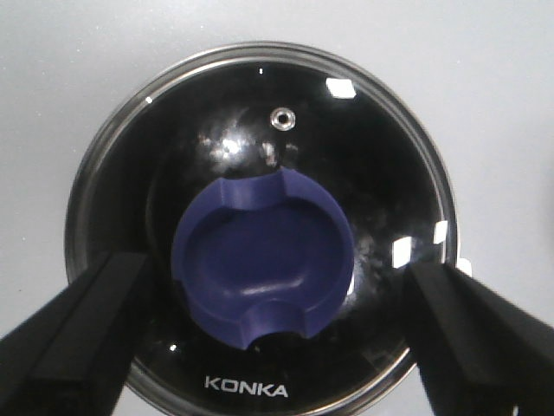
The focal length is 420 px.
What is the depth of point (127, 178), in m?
0.19
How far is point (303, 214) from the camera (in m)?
0.15
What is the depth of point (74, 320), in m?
0.08
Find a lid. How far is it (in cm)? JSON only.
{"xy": [239, 116], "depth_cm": 18.5}
